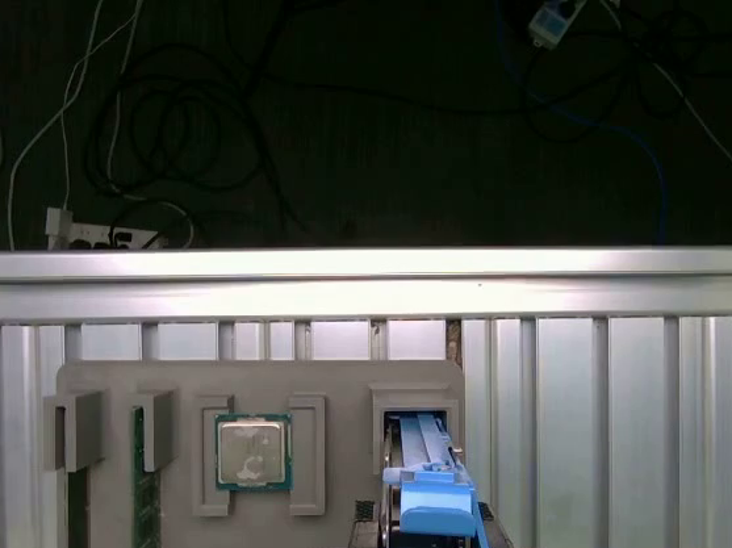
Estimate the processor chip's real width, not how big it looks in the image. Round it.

Around 3 cm.

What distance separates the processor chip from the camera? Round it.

Around 25 cm.

